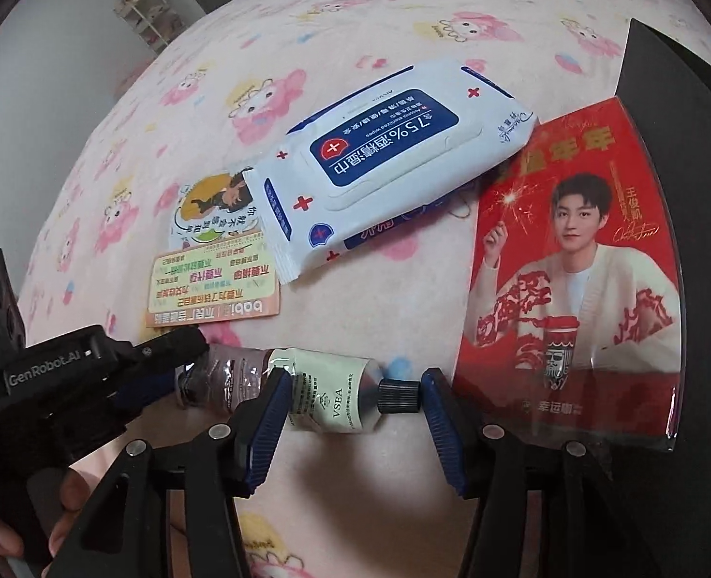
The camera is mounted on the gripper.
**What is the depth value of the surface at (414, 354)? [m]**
0.120 meters

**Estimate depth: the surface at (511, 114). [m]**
0.118 meters

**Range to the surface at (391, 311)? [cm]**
13.0 centimeters

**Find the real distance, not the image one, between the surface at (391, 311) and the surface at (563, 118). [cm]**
12.8 centimeters

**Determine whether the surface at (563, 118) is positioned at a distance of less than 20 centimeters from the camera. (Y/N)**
Y

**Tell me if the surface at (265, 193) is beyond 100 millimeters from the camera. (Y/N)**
Y

